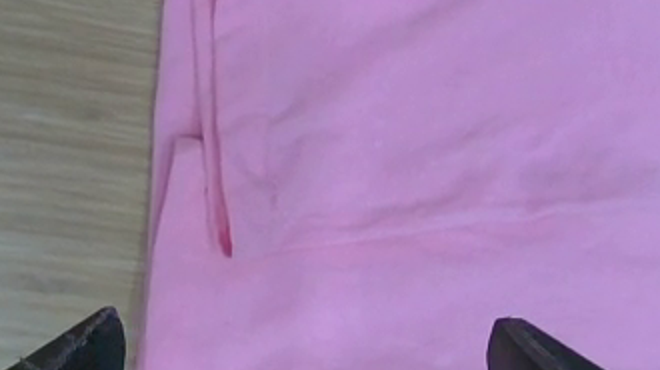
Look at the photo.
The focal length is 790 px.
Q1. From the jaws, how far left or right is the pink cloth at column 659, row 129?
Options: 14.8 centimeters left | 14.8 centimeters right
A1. 14.8 centimeters right

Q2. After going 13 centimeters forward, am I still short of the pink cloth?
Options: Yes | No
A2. Yes

